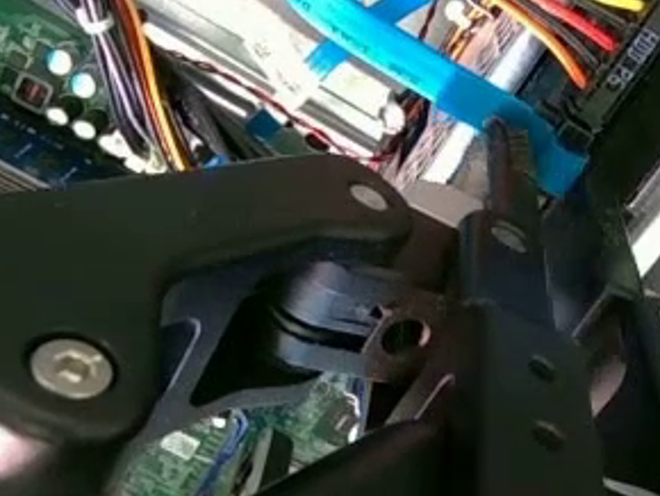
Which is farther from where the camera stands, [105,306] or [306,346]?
[306,346]

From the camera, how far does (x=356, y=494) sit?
0.081m

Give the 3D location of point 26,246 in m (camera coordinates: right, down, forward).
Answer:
(-0.027, 0.000, 0.086)

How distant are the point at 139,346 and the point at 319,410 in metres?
0.278

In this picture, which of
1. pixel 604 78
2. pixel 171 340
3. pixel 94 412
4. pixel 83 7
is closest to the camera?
pixel 94 412

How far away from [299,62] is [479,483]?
0.191 m

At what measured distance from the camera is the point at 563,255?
14.3 centimetres

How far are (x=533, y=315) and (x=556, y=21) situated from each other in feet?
0.197

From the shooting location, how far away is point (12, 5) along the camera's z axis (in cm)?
30.2

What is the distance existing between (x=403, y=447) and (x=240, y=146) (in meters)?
0.179

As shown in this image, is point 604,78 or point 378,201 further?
point 604,78

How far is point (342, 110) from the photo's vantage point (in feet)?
0.842

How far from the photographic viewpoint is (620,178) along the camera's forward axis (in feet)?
0.512

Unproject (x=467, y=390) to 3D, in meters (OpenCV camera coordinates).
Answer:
(0.014, 0.014, 0.089)

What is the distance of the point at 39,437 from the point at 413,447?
3.5 centimetres

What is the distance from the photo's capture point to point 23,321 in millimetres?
78

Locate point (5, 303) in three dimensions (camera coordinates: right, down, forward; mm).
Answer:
(-26, 5, 79)

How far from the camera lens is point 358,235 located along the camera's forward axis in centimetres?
10.8

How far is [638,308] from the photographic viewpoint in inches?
4.77

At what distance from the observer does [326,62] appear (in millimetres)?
247

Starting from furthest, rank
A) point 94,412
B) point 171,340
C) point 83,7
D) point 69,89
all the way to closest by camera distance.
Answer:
point 69,89
point 83,7
point 171,340
point 94,412

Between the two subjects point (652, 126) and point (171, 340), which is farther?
point (652, 126)
